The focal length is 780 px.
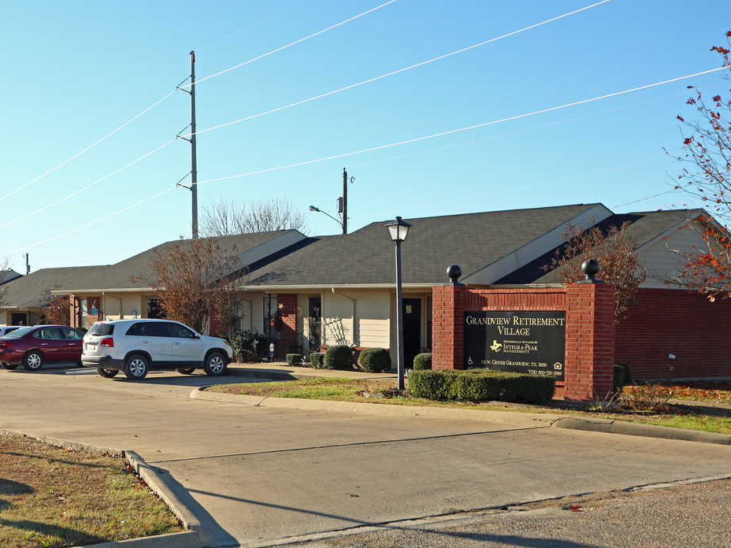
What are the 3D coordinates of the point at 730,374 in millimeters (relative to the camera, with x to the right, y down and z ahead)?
(10581, 2911, 22420)

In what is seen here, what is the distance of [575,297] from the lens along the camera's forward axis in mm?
14248

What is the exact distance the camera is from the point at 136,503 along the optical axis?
275 inches

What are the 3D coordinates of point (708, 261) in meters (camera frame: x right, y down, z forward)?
(6.72, -0.24, 15.16)

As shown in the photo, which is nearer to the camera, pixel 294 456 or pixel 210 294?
pixel 294 456

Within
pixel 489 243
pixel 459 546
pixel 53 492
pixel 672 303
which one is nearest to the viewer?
pixel 459 546

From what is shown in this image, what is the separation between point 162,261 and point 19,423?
62.0 ft

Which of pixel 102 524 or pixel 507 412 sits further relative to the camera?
pixel 507 412

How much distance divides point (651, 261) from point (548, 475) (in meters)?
14.2

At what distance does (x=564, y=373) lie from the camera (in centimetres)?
1447

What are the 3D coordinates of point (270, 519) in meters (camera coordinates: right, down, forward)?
(-0.84, 2.17, 6.89)

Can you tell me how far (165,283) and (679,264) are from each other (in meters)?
17.6

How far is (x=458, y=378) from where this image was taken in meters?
14.4

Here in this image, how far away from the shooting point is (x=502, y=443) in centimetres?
1059

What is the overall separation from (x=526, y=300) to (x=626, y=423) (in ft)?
14.1

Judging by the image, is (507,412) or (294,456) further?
(507,412)

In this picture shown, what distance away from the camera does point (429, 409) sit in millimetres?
13384

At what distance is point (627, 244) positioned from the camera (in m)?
20.8

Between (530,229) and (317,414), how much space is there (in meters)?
13.6

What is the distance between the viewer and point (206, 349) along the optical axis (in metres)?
22.8

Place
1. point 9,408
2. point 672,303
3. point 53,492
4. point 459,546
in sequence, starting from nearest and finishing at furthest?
point 459,546, point 53,492, point 9,408, point 672,303

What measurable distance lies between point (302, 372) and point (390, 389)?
24.7ft

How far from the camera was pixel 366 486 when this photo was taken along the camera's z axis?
8.11m
